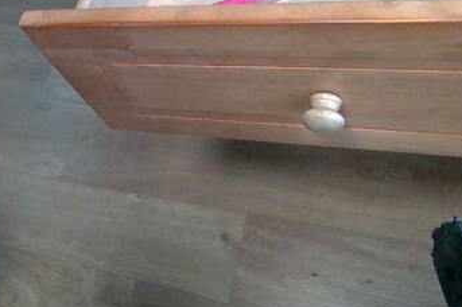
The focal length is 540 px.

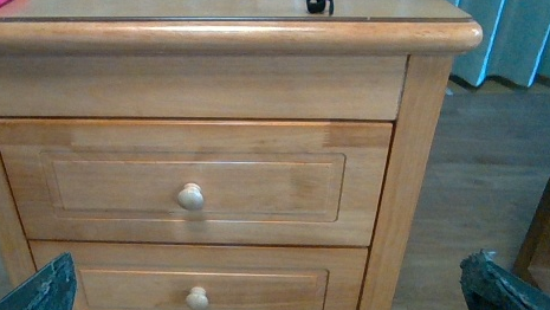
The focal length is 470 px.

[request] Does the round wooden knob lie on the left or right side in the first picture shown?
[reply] right
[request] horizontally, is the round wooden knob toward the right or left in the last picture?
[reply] left
